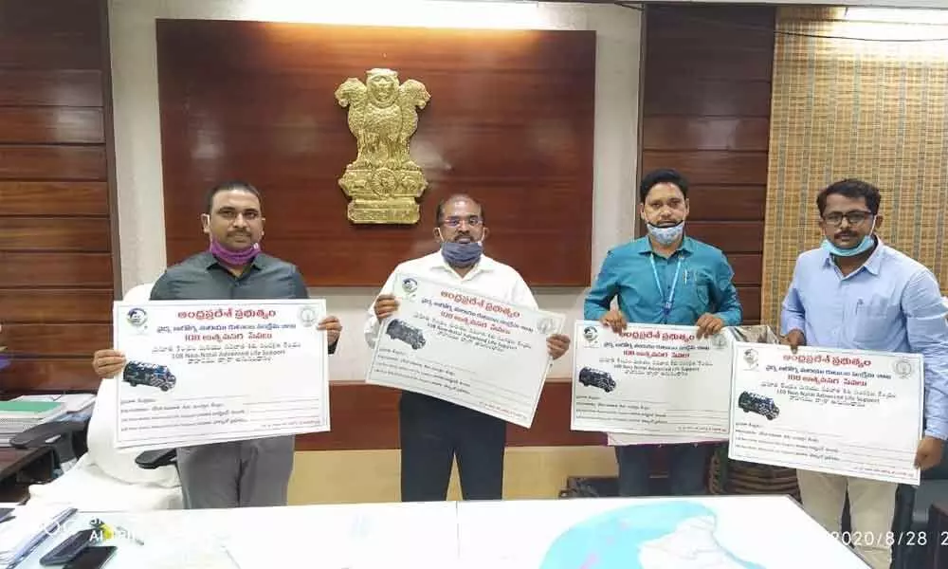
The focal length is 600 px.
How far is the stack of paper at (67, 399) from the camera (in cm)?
287.9
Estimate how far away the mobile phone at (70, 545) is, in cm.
131.3
